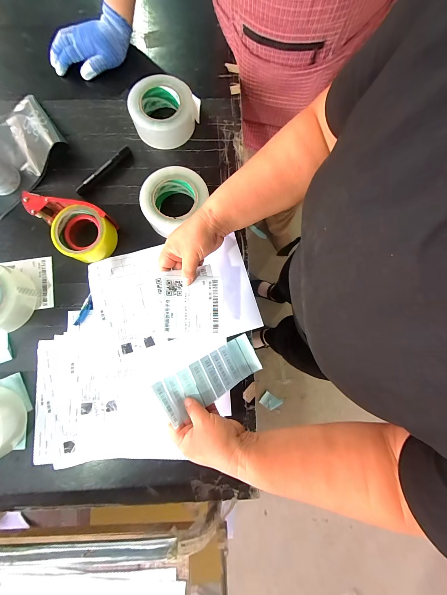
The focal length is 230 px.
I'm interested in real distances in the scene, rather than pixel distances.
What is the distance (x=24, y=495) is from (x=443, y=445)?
23.67 inches

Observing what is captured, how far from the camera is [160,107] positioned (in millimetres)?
504

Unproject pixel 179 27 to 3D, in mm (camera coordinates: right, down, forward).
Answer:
(-102, -618, 525)

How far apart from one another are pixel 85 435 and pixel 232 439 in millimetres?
284

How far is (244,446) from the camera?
0.297 metres

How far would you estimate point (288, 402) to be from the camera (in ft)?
4.182

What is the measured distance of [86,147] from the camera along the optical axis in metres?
0.490

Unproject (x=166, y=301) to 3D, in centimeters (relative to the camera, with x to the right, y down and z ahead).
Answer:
(-9.3, 0.6, 37.2)

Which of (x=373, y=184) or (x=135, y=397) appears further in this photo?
(x=135, y=397)

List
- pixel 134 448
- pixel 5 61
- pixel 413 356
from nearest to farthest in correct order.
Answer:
pixel 413 356, pixel 134 448, pixel 5 61

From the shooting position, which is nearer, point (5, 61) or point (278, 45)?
point (278, 45)

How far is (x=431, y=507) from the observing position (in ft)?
0.663

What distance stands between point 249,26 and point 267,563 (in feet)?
7.069

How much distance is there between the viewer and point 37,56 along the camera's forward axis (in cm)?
53.4

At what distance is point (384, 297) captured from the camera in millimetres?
173

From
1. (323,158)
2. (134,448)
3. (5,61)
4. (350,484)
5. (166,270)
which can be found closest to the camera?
(350,484)

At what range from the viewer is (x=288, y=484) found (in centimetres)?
27.1

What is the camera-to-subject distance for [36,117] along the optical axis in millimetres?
474

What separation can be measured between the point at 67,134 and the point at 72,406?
0.554 meters

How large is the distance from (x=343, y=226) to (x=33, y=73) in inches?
30.81

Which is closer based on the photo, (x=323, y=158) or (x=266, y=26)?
(x=323, y=158)

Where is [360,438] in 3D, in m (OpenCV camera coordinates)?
(0.173, 0.177, 0.289)

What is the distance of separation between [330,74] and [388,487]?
0.698m
